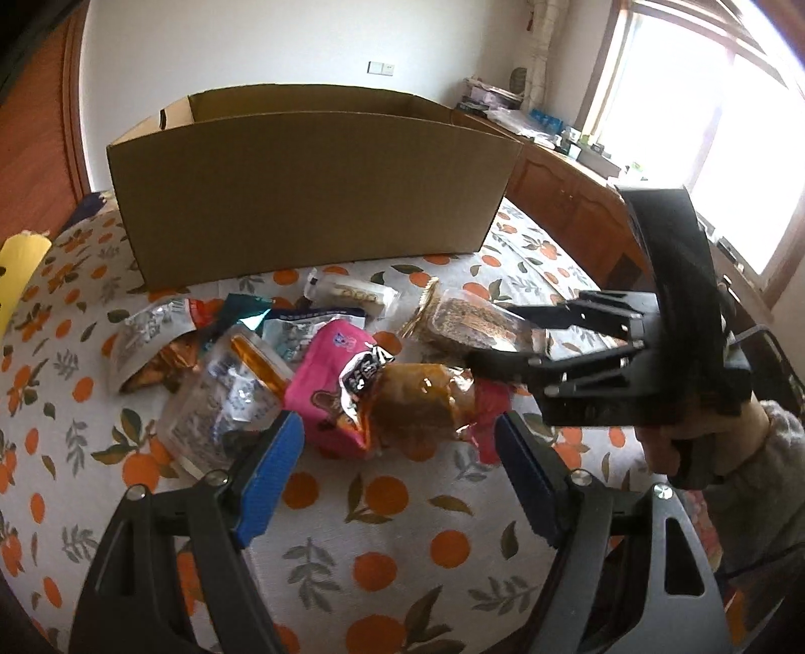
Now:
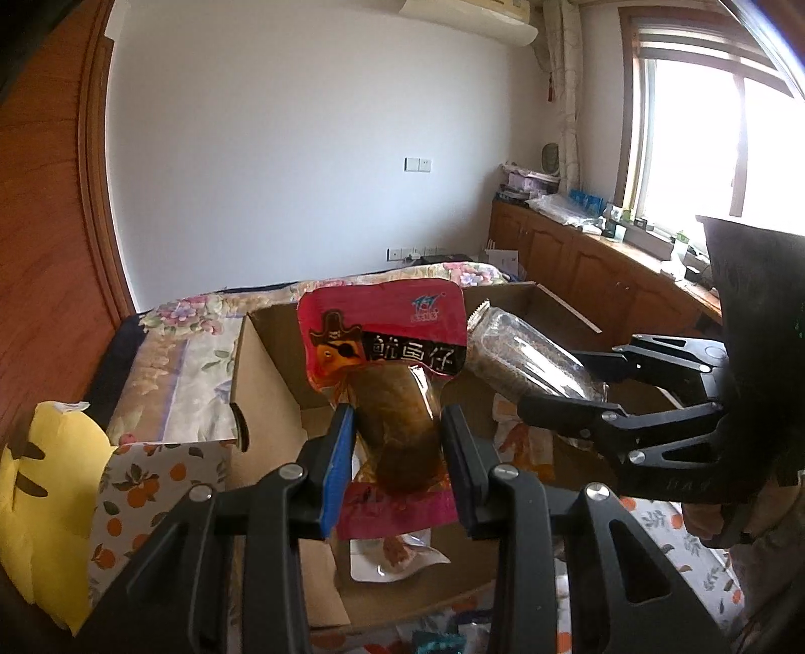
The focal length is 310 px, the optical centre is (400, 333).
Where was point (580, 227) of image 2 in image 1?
[532, 138]
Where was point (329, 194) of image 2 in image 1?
hidden
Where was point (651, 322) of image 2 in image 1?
[591, 231]
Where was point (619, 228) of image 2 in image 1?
[574, 147]
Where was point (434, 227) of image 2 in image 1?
hidden
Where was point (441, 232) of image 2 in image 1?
hidden
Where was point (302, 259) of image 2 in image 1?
hidden
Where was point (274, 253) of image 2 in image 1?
hidden
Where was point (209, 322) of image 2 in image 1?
hidden
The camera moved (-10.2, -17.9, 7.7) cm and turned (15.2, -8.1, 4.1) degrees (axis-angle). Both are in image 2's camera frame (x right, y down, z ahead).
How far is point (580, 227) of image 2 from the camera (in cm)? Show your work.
In image 1: (532, 138)
Lens distortion: too large to triangulate
Depth ≈ 134.6 cm
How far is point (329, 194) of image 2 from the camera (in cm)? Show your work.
In image 1: hidden, so can't triangulate
Depth ≈ 165.1 cm
